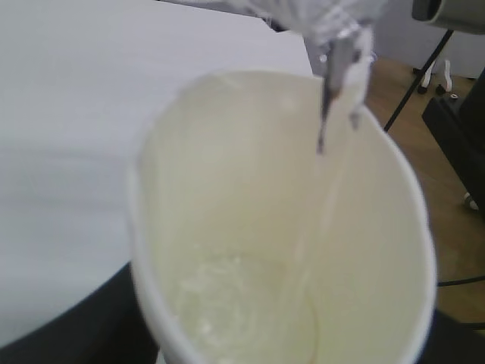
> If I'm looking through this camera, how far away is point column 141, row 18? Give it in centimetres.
About 43.5cm
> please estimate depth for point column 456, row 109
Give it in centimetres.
About 34.9cm
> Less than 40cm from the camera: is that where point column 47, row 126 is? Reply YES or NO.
YES
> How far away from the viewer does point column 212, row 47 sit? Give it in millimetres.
About 416mm
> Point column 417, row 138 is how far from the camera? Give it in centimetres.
About 165.8cm
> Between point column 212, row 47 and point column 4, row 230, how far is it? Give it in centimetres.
About 28.5cm
